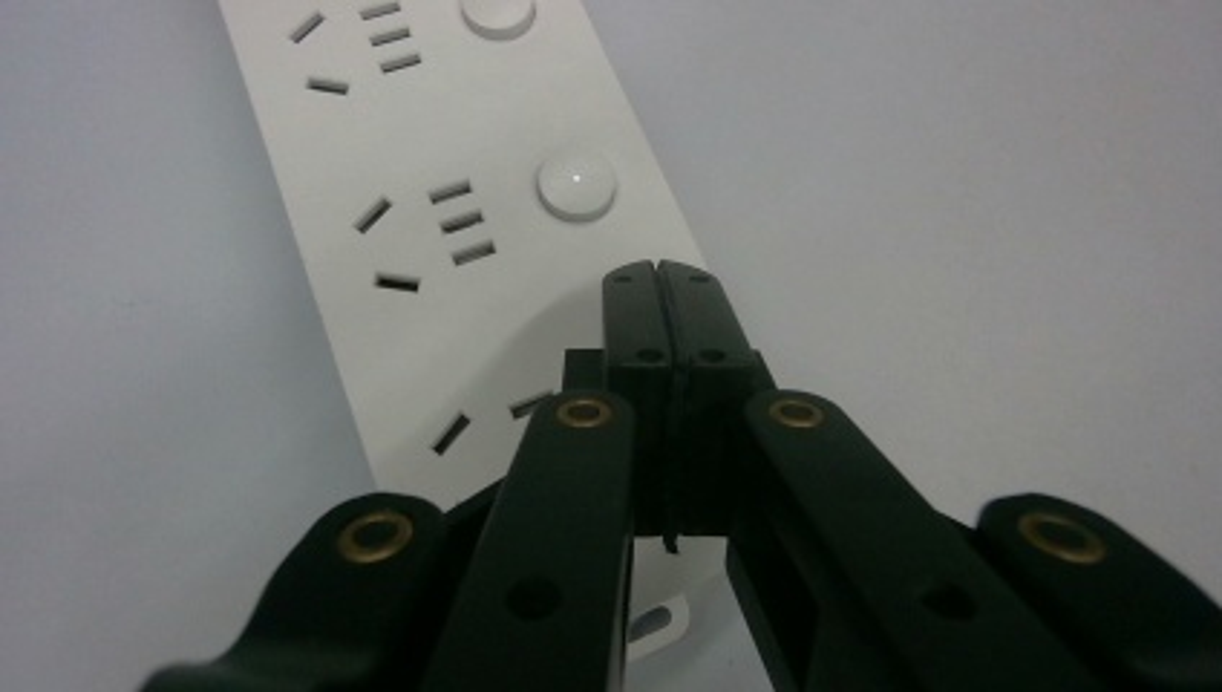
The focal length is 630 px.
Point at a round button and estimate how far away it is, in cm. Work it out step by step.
Pixel: (577, 183)
Endpoints: (540, 184), (615, 184)
Size in pixels = 615 - 540 = 75 px
Actual size ≈ 1.4 cm
Depth = focal length * actual size / size in pixels = 630 * 1.4 / 75 = 11.8 cm
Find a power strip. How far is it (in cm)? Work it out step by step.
Pixel: (474, 183)
Endpoints: (307, 263), (650, 151)
Size in pixels = sqrt((650 - 307)^2 + (263 - 151)^2) = 361 px
Actual size ≈ 6.7 cm
Depth = focal length * actual size / size in pixels = 630 * 6.7 / 361 = 11.7 cm
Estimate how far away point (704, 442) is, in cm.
8.4
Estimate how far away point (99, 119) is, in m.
0.144
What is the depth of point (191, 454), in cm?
12.8
